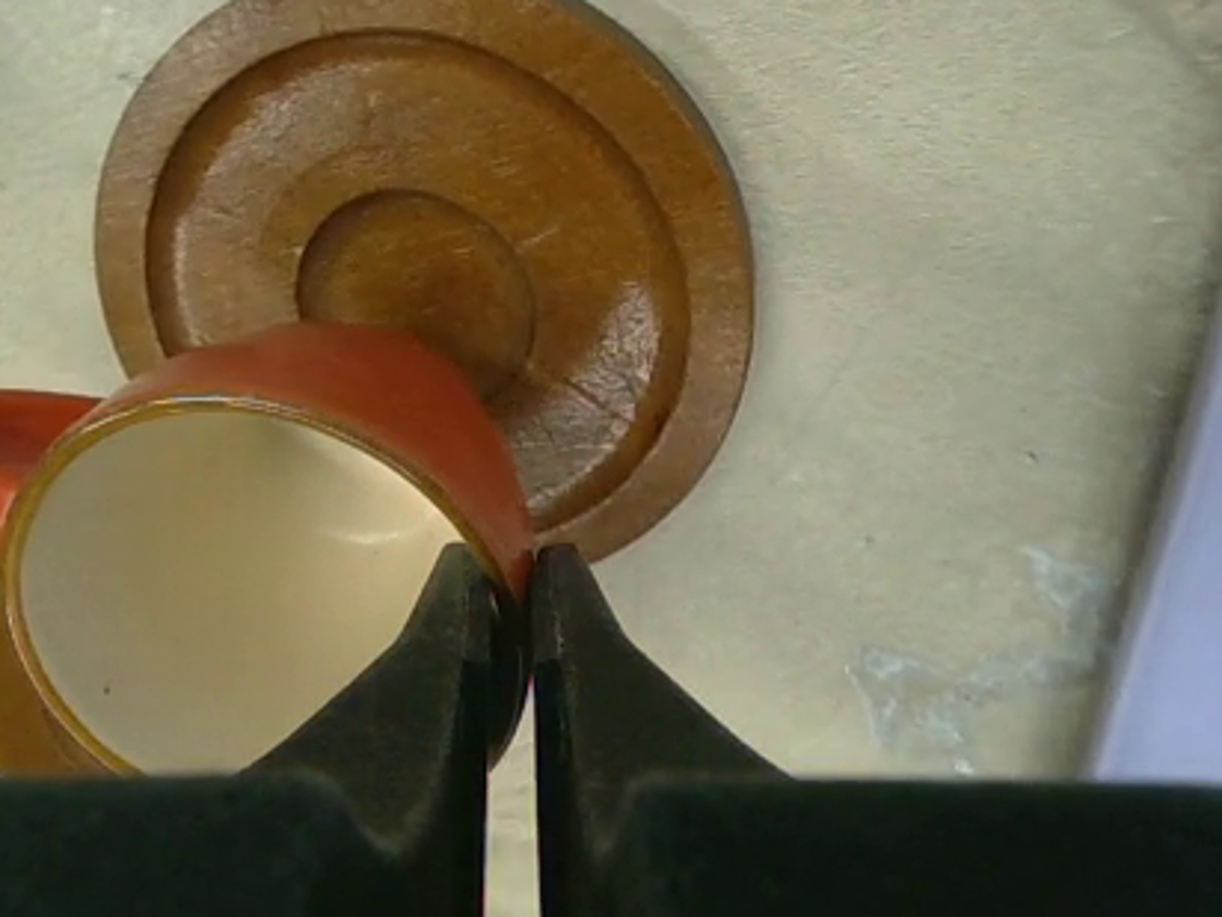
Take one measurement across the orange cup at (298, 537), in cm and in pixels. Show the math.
True size ~ 6.3 cm
Edge pixels: (3, 599), (520, 492)
Size in the image = sqrt((520 - 3)**2 + (599 - 492)**2) = 528 px
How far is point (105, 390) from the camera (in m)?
0.221
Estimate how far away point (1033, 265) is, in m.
0.178
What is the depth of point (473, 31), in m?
0.166
